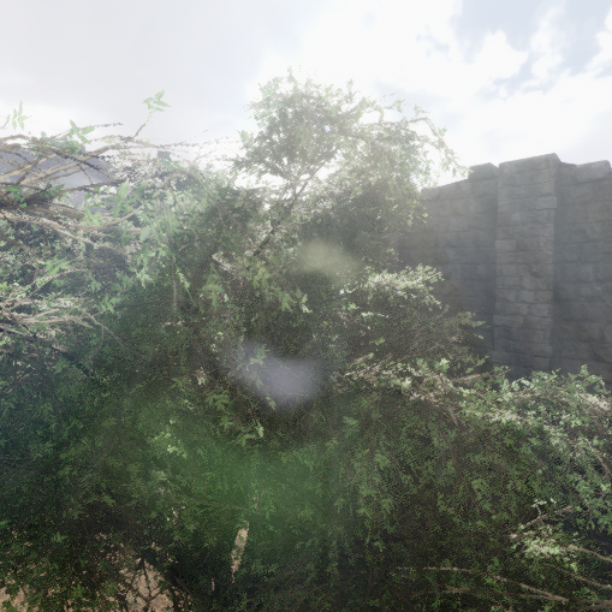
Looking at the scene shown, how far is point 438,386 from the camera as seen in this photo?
438 cm

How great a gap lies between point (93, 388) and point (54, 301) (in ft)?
2.40

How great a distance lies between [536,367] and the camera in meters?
9.77

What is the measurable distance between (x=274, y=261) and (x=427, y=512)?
4.77 metres

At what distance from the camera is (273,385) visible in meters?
4.02

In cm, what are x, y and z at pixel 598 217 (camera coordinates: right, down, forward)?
(693, -211, 919)

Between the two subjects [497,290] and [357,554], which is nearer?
[357,554]

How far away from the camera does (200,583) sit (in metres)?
5.15

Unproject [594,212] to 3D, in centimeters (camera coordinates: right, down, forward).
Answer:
(688, -223, 923)

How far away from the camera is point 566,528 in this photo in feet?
31.9

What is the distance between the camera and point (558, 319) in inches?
385

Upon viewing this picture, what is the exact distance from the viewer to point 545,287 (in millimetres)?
9606

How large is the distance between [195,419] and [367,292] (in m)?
4.54

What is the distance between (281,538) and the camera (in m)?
5.03

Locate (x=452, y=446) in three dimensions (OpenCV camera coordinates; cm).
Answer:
(119, 115, 312)

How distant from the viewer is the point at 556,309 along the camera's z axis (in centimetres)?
980

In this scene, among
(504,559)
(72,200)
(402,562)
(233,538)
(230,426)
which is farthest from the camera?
(72,200)

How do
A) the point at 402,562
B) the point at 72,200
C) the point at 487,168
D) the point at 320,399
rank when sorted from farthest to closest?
the point at 72,200 > the point at 487,168 > the point at 402,562 > the point at 320,399

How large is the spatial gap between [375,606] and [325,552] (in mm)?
830

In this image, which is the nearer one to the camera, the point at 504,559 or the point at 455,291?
the point at 504,559

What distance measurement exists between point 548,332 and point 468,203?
13.8ft

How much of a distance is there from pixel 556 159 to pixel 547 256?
236 centimetres

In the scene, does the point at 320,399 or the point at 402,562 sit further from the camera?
the point at 402,562
